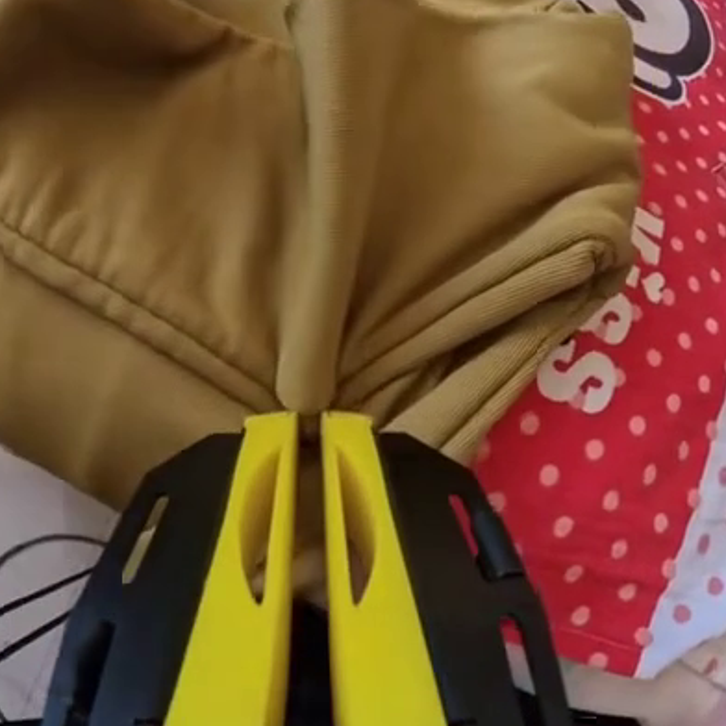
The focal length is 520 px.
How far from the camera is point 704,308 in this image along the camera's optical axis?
21.0 centimetres

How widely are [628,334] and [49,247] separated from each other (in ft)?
0.707

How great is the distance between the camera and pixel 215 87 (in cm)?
17.8

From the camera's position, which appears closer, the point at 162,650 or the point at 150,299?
the point at 162,650

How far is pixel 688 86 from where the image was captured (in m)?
0.265

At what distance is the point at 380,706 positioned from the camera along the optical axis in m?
0.058

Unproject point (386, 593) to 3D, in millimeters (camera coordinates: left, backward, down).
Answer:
(-4, -74, 35)

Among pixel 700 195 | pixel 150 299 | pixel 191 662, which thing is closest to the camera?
pixel 191 662

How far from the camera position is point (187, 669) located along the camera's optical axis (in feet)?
0.195

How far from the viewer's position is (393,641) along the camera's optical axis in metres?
0.067

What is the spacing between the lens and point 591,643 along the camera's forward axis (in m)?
0.170

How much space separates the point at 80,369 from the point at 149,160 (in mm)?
77

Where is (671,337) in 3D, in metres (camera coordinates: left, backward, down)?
(-0.129, -0.200, -0.013)

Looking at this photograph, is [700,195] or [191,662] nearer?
[191,662]

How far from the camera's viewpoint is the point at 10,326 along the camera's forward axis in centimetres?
16.1

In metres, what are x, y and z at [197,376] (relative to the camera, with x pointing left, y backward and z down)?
(0.052, -0.157, 0.004)

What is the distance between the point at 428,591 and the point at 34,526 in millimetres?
823

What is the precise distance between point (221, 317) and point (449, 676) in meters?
0.123

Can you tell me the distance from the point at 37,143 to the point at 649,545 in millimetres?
272

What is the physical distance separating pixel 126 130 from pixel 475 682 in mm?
196

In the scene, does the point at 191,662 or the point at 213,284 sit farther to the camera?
the point at 213,284

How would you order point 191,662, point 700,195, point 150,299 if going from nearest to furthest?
point 191,662 → point 150,299 → point 700,195

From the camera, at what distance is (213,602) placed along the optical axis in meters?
0.070
